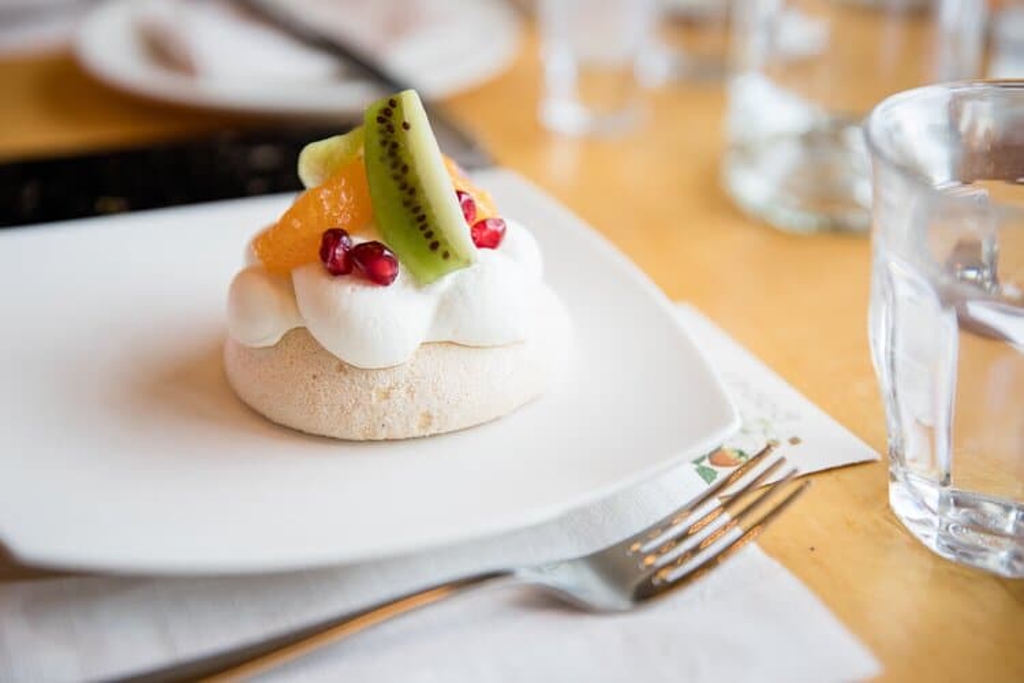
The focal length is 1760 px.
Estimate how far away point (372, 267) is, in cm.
40.4
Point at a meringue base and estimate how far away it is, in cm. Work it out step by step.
Position in the image: (399, 387)
Endpoints: (235, 392), (560, 373)
Size in the image = √((560 − 235)² + (392 − 373)²) = 326 px
Actual size ≈ 7.6 cm
Depth = focal length × actual size ÷ size in the image = 1760 × 7.6 ÷ 326 = 41.0 cm
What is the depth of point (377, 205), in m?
0.411
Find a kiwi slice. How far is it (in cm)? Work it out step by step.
Position in the image: (414, 190)
Endpoints: (385, 97), (441, 276)
Size in the image = √((441 − 385)² + (276 − 97)²) = 188 px
Actual size ≈ 4.3 cm
Depth = focal length × actual size ÷ size in the image = 1760 × 4.3 ÷ 188 = 40.3 cm
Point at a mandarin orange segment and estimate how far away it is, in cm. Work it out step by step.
Position in the image: (316, 219)
Endpoints: (262, 262), (365, 179)
Size in the image = √((365 − 262)² + (262 − 179)²) = 132 px
Actual size ≈ 3.1 cm
Depth = focal length × actual size ÷ size in the image = 1760 × 3.1 ÷ 132 = 41.3 cm
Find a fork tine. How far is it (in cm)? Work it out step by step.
Position in the image: (721, 553)
Endpoints: (636, 598), (810, 484)
Size in the image = √((810 − 636)² + (598 − 484)²) = 208 px
Actual size ≈ 4.4 cm
Depth = focal length × actual size ÷ size in the image = 1760 × 4.4 ÷ 208 = 37.2 cm
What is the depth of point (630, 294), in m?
0.452
